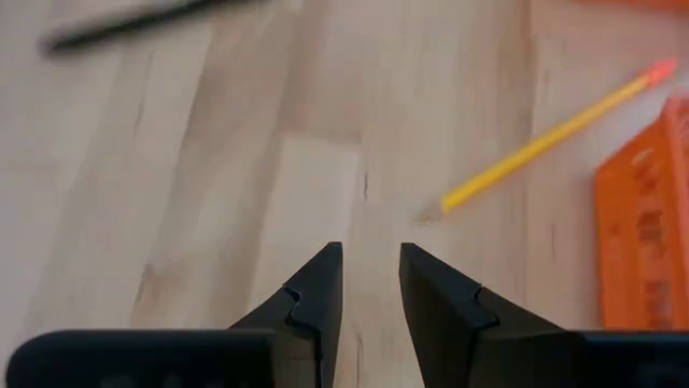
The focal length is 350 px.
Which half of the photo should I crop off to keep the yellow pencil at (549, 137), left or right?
Left.
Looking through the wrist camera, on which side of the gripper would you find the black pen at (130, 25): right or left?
Left.
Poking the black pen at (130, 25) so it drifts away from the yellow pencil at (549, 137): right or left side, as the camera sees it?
Right.
